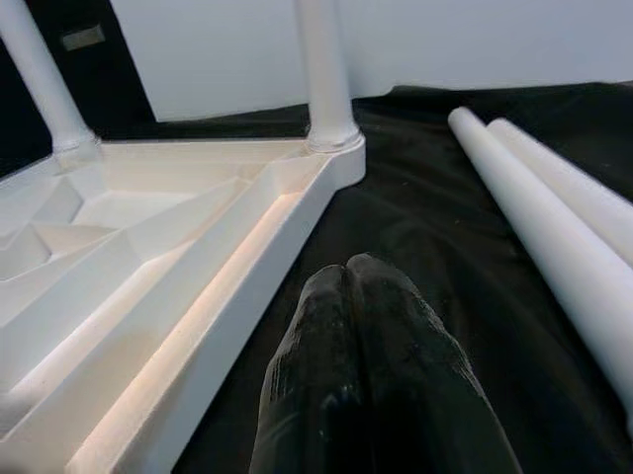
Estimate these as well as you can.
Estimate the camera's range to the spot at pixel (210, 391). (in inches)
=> 6.8
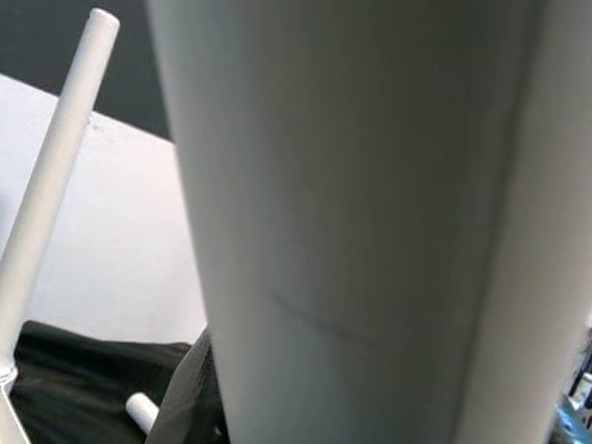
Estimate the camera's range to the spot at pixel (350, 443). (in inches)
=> 2.4
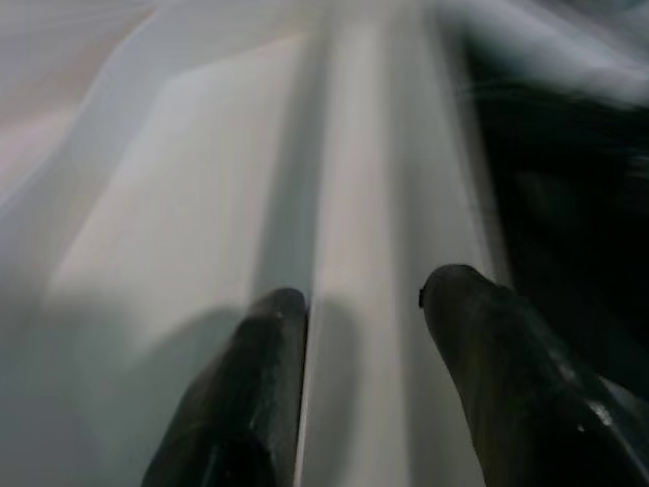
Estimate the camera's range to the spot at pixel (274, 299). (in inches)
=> 3.5
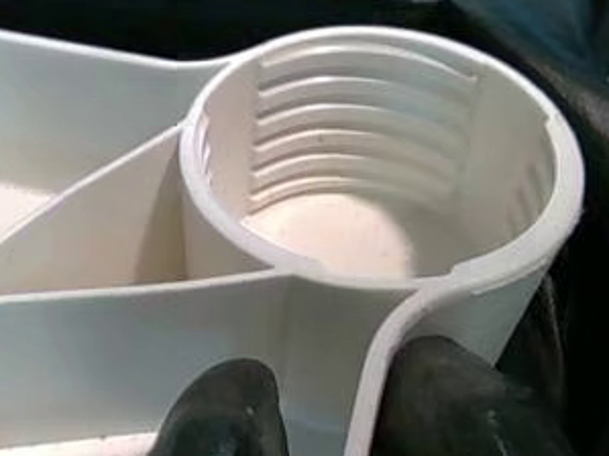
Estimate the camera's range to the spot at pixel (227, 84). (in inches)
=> 5.0
